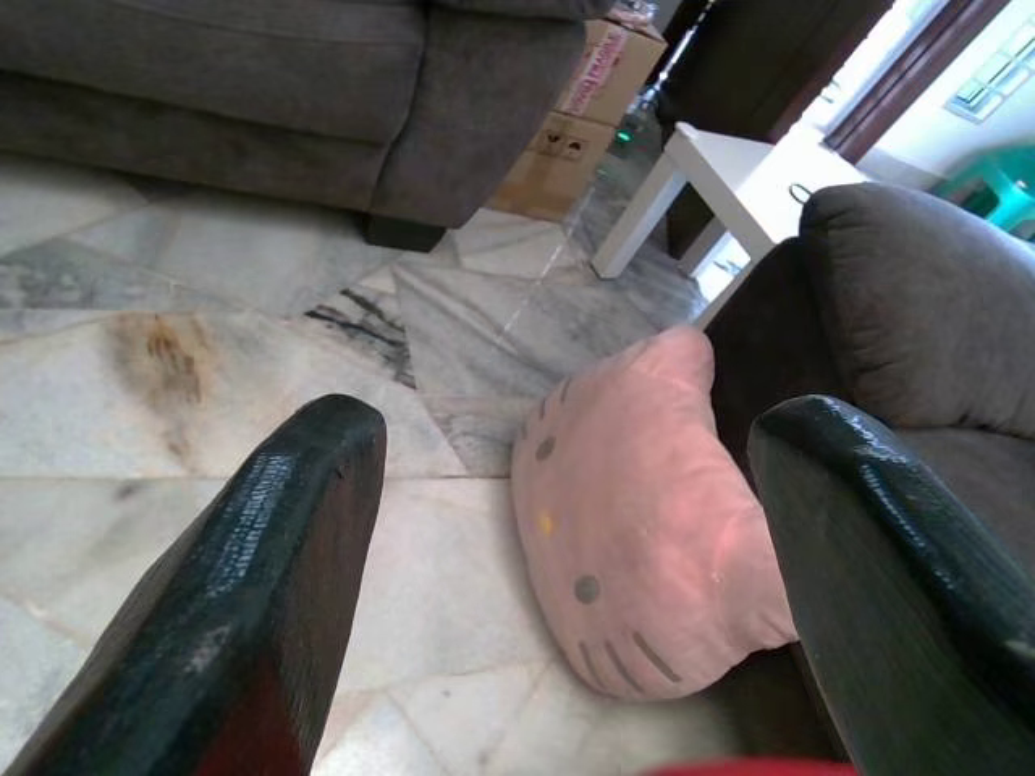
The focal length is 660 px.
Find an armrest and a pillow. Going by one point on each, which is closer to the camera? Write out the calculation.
Armrest: at (911, 605), depth ≈ 6.3 cm
Pillow: at (644, 534), depth ≈ 73.5 cm
Depths: 6.3 < 73.5
Closer to the camera: armrest
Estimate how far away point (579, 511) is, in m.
0.79
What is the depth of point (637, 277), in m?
1.39
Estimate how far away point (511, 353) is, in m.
1.10
